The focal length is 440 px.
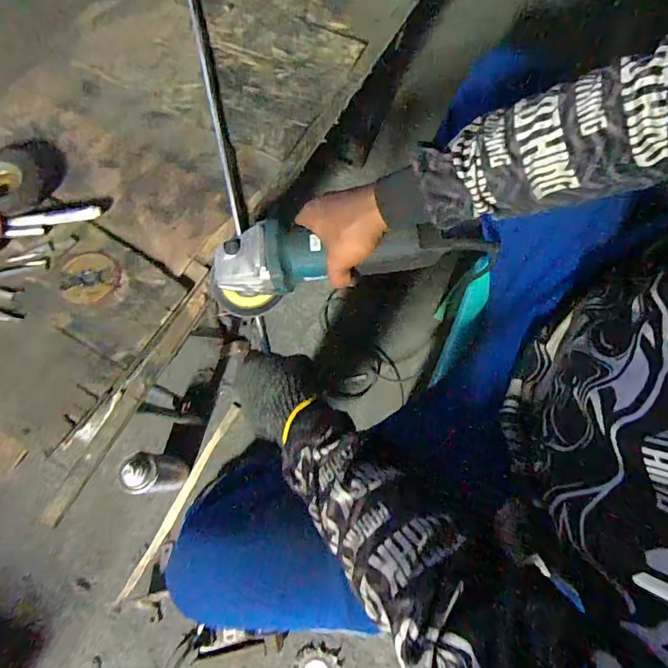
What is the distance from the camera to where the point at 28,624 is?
2.342 ft

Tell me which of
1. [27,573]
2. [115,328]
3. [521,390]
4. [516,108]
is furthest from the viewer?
[27,573]

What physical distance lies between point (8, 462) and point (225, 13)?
2.217ft

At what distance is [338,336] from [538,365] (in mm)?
565

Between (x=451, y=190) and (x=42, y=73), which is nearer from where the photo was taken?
(x=451, y=190)

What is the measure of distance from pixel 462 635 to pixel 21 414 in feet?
1.48

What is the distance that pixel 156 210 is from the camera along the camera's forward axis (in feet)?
1.87

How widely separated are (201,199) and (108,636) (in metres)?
0.73

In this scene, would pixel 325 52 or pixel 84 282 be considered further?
pixel 325 52

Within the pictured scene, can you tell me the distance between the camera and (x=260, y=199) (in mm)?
595

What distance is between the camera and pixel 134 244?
1.818 ft

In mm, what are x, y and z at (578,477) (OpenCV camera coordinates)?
(158, 93, 286)

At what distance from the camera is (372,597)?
0.30 metres

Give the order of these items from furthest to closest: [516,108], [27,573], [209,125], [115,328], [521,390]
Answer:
[27,573] > [209,125] > [115,328] > [521,390] > [516,108]

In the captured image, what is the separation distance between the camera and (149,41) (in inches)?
25.99

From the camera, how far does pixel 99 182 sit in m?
0.58

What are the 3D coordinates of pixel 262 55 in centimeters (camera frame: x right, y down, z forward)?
(-10.6, -41.1, 65.5)

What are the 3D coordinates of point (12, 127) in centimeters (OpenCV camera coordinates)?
(-43.5, -28.0, 60.0)

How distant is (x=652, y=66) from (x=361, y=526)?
36.4cm

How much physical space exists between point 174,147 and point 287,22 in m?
0.27

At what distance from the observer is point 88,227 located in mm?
551

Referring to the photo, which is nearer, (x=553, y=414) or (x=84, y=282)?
(x=553, y=414)

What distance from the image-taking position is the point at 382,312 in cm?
94.4
